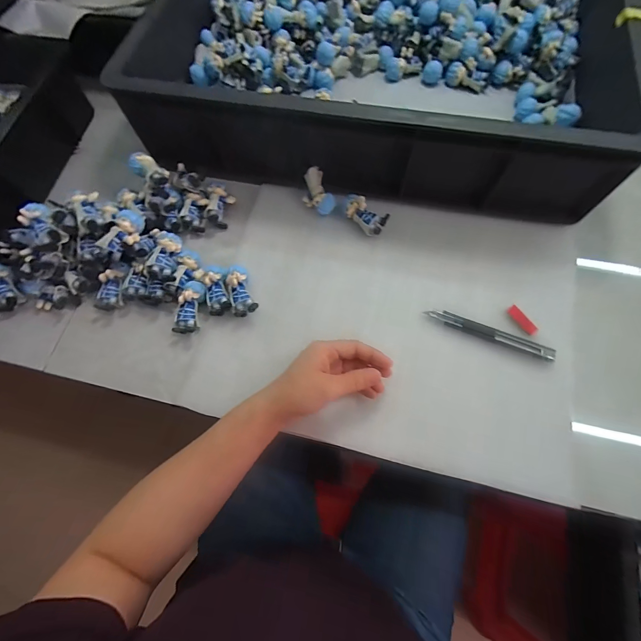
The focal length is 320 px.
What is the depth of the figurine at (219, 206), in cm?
42.2
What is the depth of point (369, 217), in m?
0.390
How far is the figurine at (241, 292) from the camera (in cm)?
37.5
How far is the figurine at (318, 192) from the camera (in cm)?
41.7
